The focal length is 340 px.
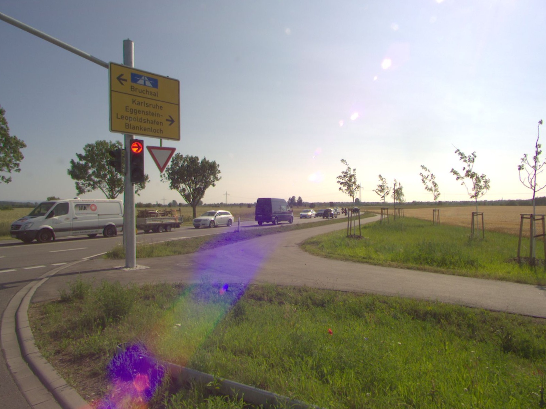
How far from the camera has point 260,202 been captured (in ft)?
106

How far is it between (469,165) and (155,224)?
21553mm

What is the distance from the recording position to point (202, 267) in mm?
9763

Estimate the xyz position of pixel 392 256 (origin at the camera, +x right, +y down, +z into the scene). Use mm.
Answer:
(4379, 1836, 12305)

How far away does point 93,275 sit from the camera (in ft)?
26.2

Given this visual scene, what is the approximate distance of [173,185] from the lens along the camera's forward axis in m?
50.8

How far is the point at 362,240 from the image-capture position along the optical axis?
2046 centimetres

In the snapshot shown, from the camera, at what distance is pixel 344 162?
21.7m

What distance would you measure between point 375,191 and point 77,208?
26.0 meters

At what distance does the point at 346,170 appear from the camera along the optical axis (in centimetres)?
2128

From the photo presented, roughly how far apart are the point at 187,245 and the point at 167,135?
260 inches

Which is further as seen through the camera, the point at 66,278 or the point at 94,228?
the point at 94,228

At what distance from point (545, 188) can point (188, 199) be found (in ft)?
147

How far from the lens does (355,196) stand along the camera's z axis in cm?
2140

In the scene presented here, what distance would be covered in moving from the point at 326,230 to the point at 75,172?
26.9 metres

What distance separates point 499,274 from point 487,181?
1431cm

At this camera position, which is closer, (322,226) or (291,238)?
(291,238)

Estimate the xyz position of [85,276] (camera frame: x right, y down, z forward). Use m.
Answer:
(-4.38, 1.62, 7.71)

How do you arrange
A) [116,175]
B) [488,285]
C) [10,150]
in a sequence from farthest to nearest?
[116,175]
[10,150]
[488,285]

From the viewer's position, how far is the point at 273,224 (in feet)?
106

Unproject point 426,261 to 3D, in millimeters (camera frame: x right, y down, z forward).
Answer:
(5107, 1829, 11195)

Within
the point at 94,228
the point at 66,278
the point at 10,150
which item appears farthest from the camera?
the point at 10,150
